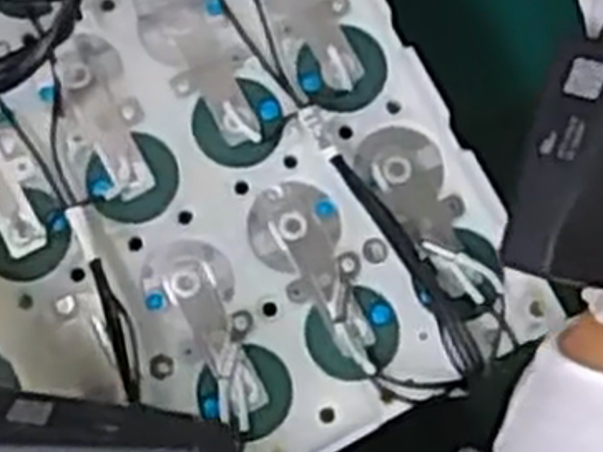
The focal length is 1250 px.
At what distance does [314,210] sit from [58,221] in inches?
3.57

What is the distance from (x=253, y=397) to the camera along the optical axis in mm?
438

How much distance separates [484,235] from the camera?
0.45 metres

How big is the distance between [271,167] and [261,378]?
2.93 inches

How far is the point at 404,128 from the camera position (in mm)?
454

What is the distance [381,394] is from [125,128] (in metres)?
0.13

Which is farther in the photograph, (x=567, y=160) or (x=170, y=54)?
(x=170, y=54)

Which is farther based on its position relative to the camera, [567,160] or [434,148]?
[434,148]

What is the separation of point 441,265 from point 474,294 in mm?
16

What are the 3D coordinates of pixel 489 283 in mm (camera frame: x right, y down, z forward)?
(66, 20, 440)

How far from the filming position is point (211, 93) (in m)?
0.45

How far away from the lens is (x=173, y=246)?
1.465ft

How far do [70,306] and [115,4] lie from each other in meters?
0.11

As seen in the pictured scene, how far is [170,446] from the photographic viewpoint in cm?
33.0

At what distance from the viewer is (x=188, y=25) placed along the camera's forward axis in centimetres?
45.7

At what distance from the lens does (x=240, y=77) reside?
1.487ft

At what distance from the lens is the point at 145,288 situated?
1.460 feet

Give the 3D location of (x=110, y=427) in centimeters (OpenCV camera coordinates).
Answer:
(-5.0, 5.3, 33.3)

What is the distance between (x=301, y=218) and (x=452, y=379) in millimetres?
77

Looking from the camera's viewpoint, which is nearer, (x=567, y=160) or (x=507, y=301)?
(x=567, y=160)

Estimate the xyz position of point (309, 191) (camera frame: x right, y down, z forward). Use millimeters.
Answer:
(3, -12, 450)
